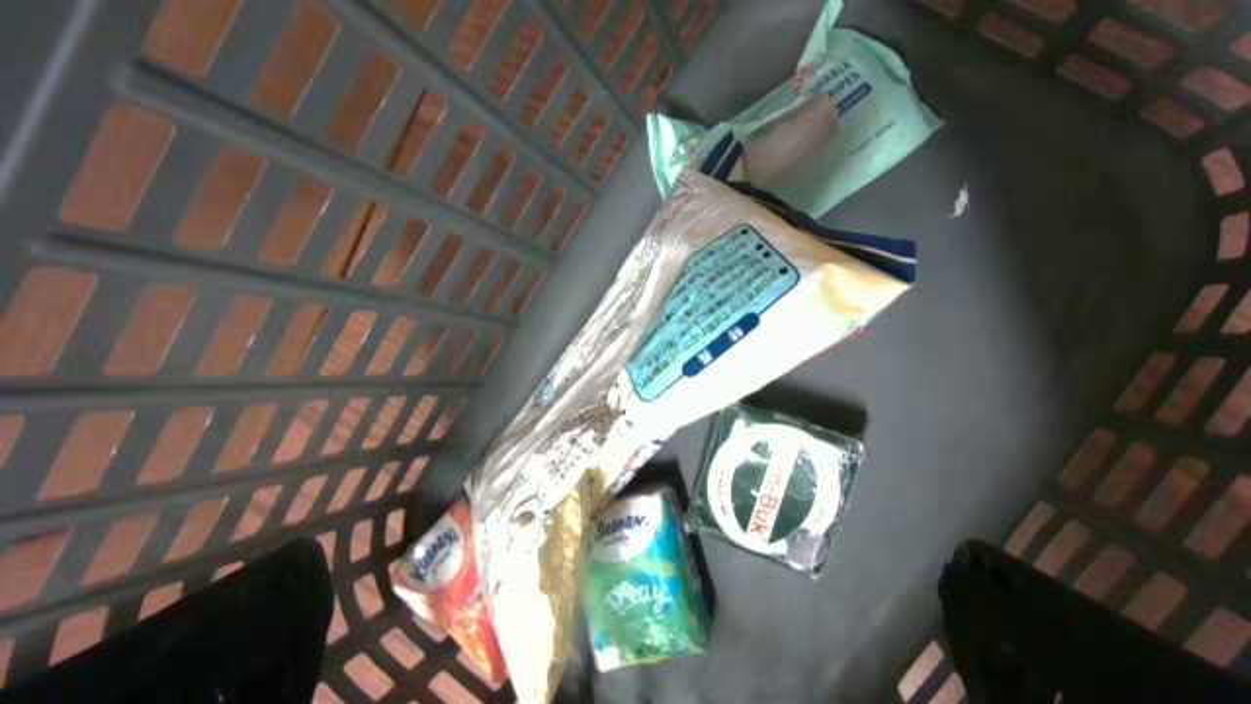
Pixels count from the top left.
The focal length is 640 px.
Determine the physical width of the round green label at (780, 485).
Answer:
6.4 cm
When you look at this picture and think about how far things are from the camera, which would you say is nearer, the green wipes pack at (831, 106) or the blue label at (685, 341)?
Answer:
the blue label
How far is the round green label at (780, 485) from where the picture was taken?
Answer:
27.5 cm
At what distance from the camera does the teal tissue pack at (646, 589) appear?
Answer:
28.1 cm
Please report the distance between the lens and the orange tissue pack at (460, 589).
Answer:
29.3 cm
